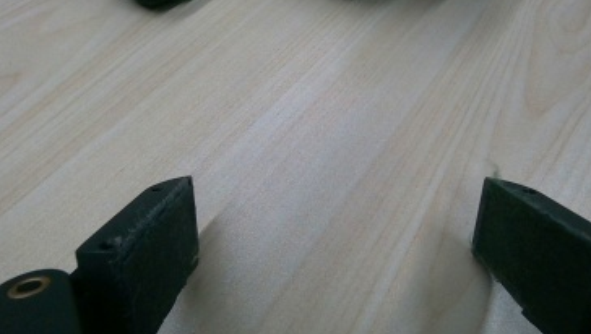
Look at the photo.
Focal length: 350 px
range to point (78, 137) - 12cm
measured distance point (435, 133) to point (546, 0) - 9cm
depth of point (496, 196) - 8cm
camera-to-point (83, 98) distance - 13cm
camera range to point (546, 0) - 15cm
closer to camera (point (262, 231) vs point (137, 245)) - point (137, 245)
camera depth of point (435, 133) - 12cm
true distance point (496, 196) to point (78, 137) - 13cm
